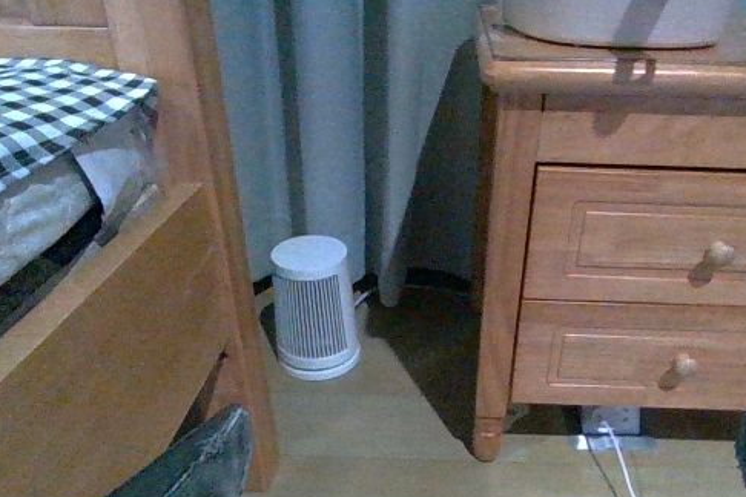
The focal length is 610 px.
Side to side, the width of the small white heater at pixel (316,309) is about 120 millimetres.
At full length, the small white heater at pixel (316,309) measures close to 223 millimetres.
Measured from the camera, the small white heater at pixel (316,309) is 887 millimetres away.
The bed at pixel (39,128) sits 366 millimetres from the camera.
